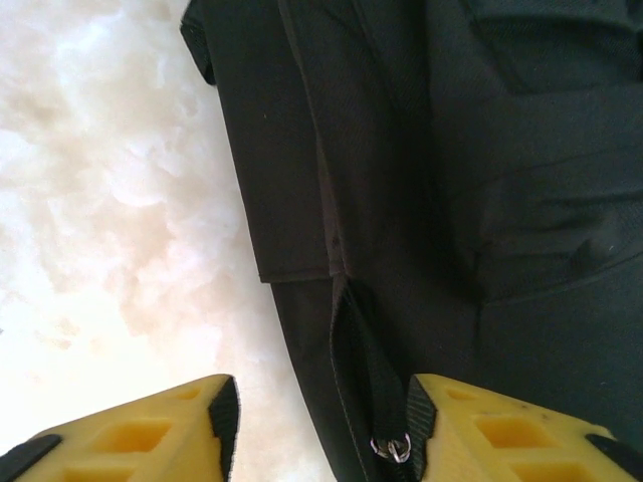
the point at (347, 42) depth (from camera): 121 mm
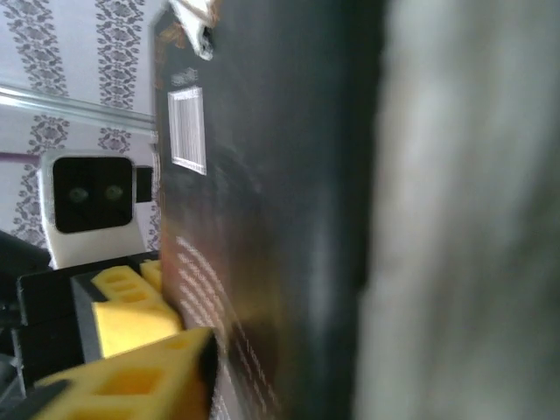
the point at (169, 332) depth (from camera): 132 mm
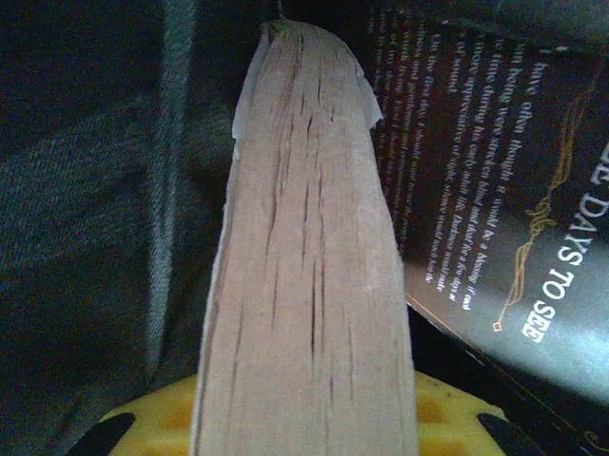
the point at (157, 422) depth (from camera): 61 mm
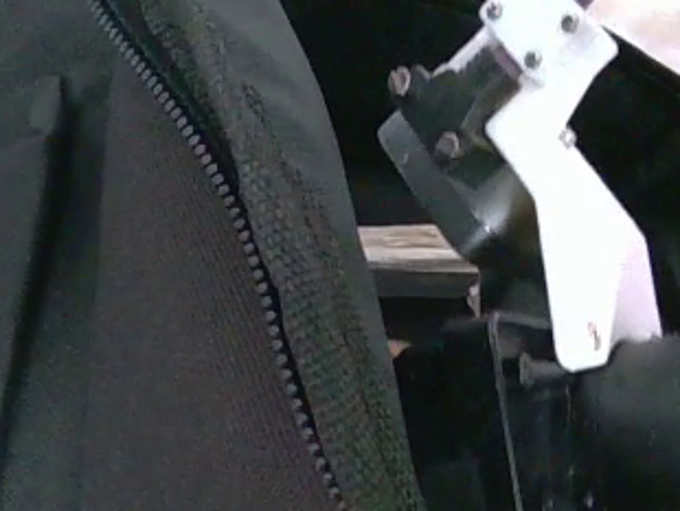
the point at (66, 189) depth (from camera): 359 mm
